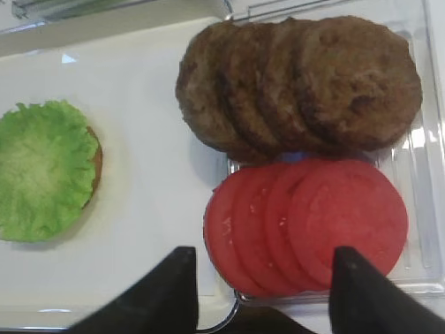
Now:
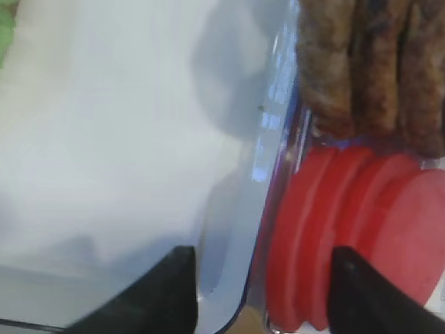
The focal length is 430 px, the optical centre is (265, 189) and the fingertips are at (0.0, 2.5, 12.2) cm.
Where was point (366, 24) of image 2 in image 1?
[221, 93]
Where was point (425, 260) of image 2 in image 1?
[372, 233]
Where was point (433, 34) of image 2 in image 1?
[265, 81]
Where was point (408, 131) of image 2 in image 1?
[285, 140]
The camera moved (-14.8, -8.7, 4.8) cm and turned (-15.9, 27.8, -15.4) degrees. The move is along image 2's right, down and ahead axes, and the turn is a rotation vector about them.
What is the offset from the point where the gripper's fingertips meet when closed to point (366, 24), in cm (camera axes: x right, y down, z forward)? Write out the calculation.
Match in image 1: (221, 93)
Lens distortion: small
Corrected for the turn = (221, 93) rotated by (15.9, -27.8, 15.4) degrees = (17, -124)
Parallax in x = 17 − 366 = -349 px
Pixels from centre = 17 − 265 = -248 px
Depth = (focal length × move right − pixels from centre × move ahead) / parallax = (430 × (-14.8) − (-248) × 4.8) / (-349) = (-6364 − (-1190.4)) / (-349) = -5173.6 / (-349) = 14.8 cm
Right of the camera = (x − centre x) × depth / focal length = (366 − 265) × 14.8 / 430 = 3.5 cm
Down from the camera = (y − centre y) × depth / focal length = (24 − 189) × 14.8 / 430 = -5.7 cm
Offset = (right, down, depth) − fingertips = (3.5, -5.7, 14.8) − (0.0, 2.5, 12.2) = (3.5, -8.2, 2.6) cm
Would closing now pinch that exact spot? no
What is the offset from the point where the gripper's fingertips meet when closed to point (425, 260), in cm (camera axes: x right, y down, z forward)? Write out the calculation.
Match in image 1: (372, 233)
Lens distortion: small
Corrected for the turn = (372, 233) rotated by (15.9, -27.8, 15.4) degrees = (161, 110)
Parallax in x = 161 − 425 = -264 px
Pixels from centre = 161 − 265 = -104 px
Depth = (focal length × move right − pixels from centre × move ahead) / parallax = (430 × (-14.8) − (-104) × 4.8) / (-264) = (-6364 − (-499.2)) / (-264) = -5864.8 / (-264) = 22.2 cm
Right of the camera = (x − centre x) × depth / focal length = (425 − 265) × 22.2 / 430 = 8.3 cm
Down from the camera = (y − centre y) × depth / focal length = (260 − 189) × 22.2 / 430 = 3.7 cm
Offset = (right, down, depth) − fingertips = (8.3, 3.7, 22.2) − (0.0, 2.5, 12.2) = (8.3, 1.2, 10.0) cm
Would closing now pinch that exact spot? no
